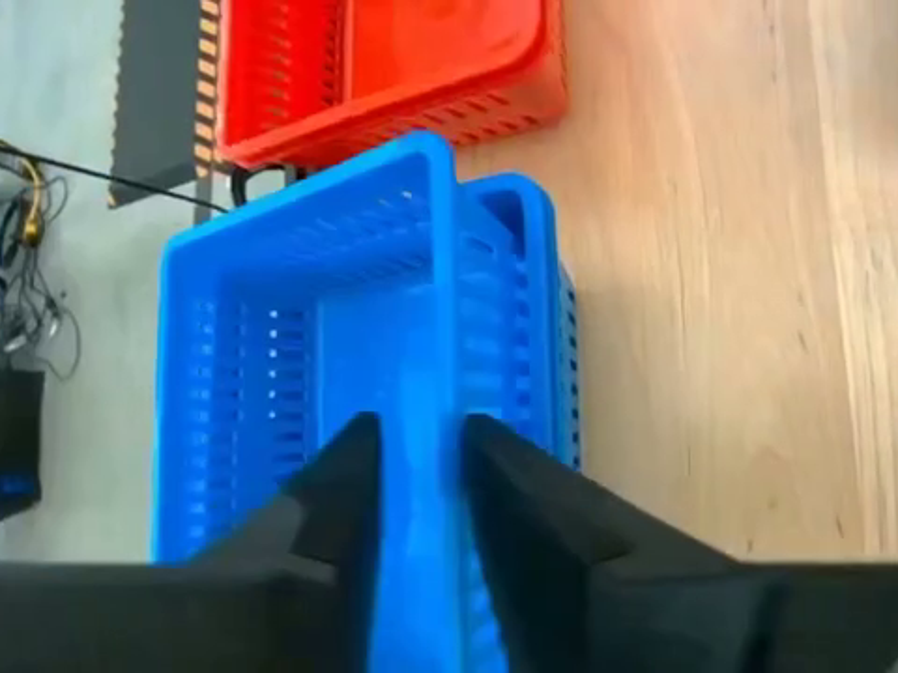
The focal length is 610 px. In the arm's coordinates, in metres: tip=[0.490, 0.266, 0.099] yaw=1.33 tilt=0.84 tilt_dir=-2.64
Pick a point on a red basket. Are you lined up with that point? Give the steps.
Red basket: pixel (348, 71)
Spot straight below the gripper: (585, 460)
Error right in the picture ≈ -0.074 m
Error up in the picture ≈ 0.154 m
Picture right, in the arm's axes = (cos(yaw), sin(yaw)) = (cos(1.33), sin(1.33)) = (0.238, 0.971)
Picture up, in the arm's axes = (-sin(yaw), cos(yaw)) = (-0.971, 0.238)
Move = error right * picture right + error up * picture up = -0.074 * (0.238, 0.971) + 0.154 * (-0.971, 0.238) = (-0.167, -0.035) m
Target = tip + move = (0.490, 0.266) + (-0.167, -0.035) = (0.323, 0.231) m
Length of the move = sqrt((-0.167)^2 + (-0.035)^2) = 0.171 m
Lined up (within 0.02 m)? 0.171 >= 0.02, so no
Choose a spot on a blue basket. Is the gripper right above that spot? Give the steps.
Blue basket: pixel (369, 296)
Spot straight below the gripper: (585, 460)
Error right in the picture ≈ -0.050 m
Error up in the picture ≈ 0.050 m
Picture right, in the arm's axes = (cos(yaw), sin(yaw)) = (cos(1.33), sin(1.33)) = (0.238, 0.971)
Picture up, in the arm's axes = (-sin(yaw), cos(yaw)) = (-0.971, 0.238)
Move = error right * picture right + error up * picture up = -0.050 * (0.238, 0.971) + 0.050 * (-0.971, 0.238) = (-0.060, -0.037) m
Target = tip + move = (0.490, 0.266) + (-0.060, -0.037) = (0.430, 0.229) m
Length of the move = sqrt((-0.060)^2 + (-0.037)^2) = 0.070 m
Lined up (within 0.02 m)? 0.070 >= 0.02, so no
